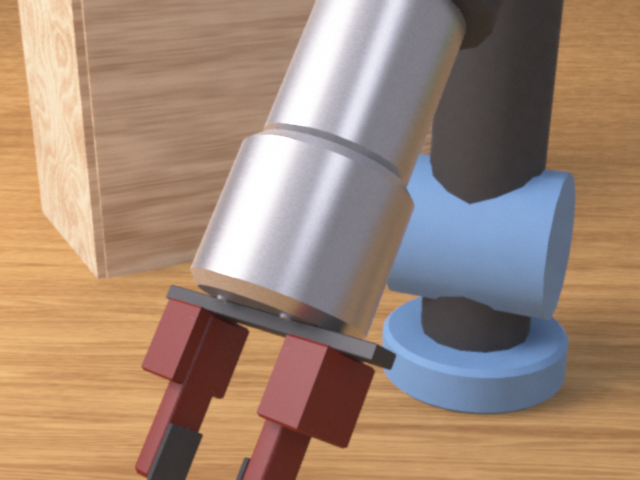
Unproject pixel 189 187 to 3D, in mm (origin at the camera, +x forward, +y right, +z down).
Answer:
(877, -121, -49)

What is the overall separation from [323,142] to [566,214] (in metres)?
0.364

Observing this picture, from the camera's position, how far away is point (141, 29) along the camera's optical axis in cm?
80.7

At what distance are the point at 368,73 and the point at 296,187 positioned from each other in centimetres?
5.1

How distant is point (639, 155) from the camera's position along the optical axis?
1230mm

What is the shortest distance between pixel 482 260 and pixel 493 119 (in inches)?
3.61

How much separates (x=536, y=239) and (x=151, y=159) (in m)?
0.386

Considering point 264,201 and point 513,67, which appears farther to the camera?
point 513,67

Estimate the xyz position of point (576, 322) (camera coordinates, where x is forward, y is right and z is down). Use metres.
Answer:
(0.782, 0.212, 0.068)

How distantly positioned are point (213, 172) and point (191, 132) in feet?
0.149

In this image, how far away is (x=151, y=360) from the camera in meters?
0.362

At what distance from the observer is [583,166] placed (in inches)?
46.69

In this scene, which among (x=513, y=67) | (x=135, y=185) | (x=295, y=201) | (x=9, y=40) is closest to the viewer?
(x=295, y=201)

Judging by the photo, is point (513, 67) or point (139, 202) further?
point (139, 202)

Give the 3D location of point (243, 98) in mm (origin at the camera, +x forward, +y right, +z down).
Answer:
(875, -71, -130)

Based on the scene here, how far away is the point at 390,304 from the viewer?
81.5 cm

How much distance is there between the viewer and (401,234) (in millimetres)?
349

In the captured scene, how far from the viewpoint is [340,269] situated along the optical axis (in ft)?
1.067

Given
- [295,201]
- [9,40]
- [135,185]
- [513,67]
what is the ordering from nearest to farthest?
[295,201] → [513,67] → [135,185] → [9,40]

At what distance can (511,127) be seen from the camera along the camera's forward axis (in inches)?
24.02

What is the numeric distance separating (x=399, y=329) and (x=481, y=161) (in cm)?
14.7

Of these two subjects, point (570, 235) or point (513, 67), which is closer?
point (513, 67)

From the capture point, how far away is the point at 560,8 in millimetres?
610
